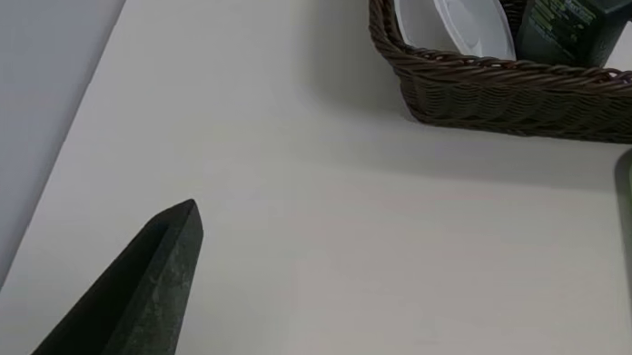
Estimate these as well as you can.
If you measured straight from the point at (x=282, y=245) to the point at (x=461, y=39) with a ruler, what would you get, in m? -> Roughly 0.185 m in a straight line.
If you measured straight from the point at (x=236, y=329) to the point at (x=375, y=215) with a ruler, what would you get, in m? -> Roughly 0.125 m in a straight line.
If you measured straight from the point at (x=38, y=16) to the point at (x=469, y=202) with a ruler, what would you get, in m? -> Roughly 0.325 m in a straight line.
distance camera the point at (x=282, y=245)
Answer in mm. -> Close to 408 mm.
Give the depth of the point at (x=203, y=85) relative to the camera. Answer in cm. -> Close to 49.6 cm.
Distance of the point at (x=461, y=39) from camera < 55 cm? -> yes
